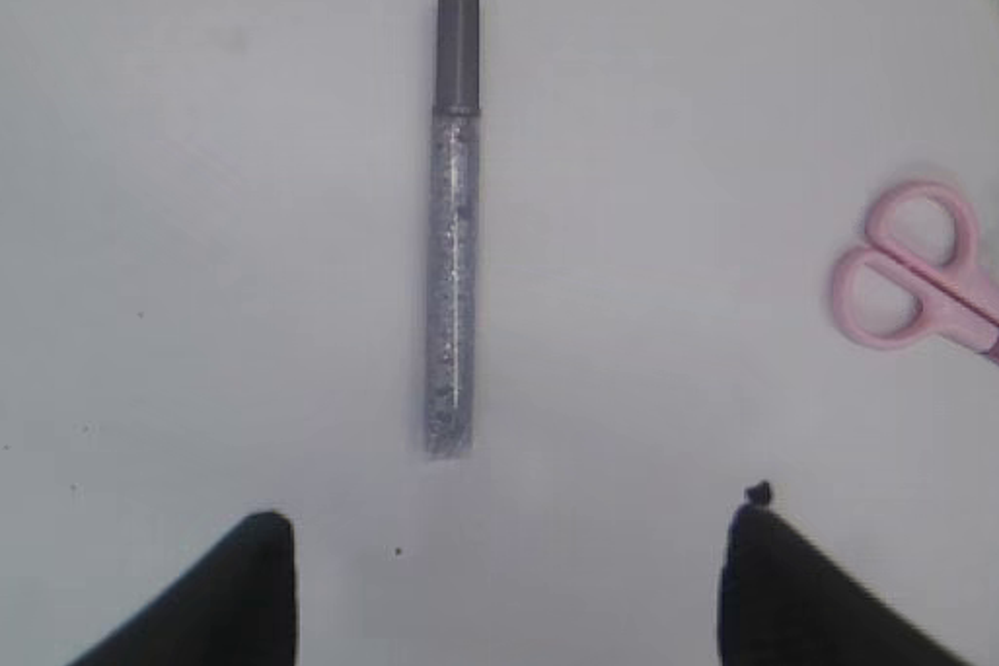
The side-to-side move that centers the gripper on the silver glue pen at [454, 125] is 0.5 inches to the left.
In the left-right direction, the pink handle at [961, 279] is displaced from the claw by 5.4 inches to the right.
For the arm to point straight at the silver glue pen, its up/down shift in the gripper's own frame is 1.3 inches up.
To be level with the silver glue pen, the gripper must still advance 6.4 inches.
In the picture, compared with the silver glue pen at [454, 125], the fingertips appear lower.
